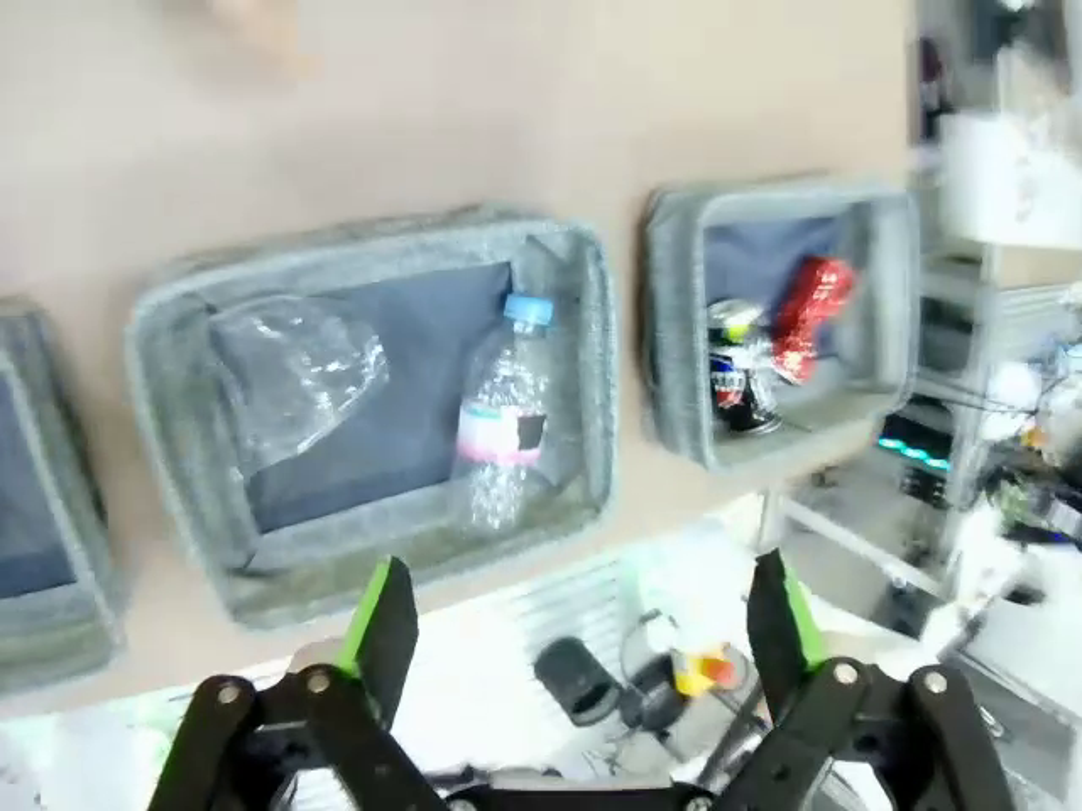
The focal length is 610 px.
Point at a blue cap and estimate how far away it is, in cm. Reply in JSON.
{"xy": [519, 308], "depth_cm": 41.4}
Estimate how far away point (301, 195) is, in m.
0.341
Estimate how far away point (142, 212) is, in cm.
29.6
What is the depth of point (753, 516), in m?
2.151
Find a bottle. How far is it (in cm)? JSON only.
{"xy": [504, 404], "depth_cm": 41.1}
